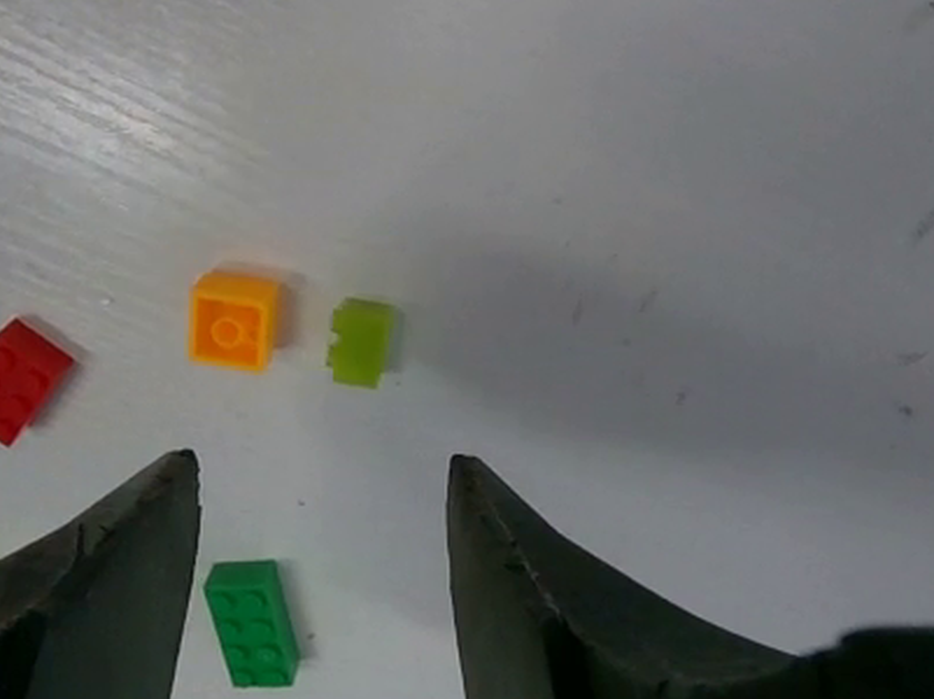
> how much left or right till im lined up with the green brick
Tell me briefly.
1.8 cm to the left to line up with the green brick.
> By how much should the gripper move forward to bring its tips level with the green brick? Tell me briefly.
Approximately 0.9 cm.
